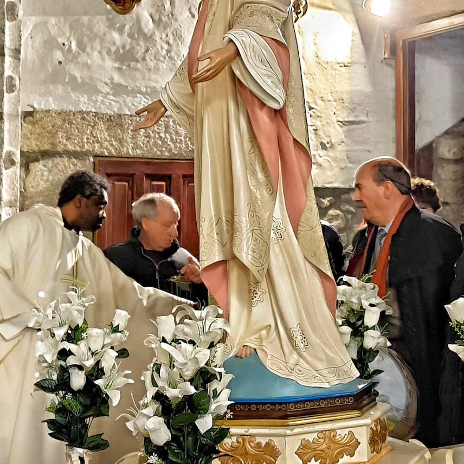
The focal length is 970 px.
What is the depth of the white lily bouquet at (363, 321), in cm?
343.2
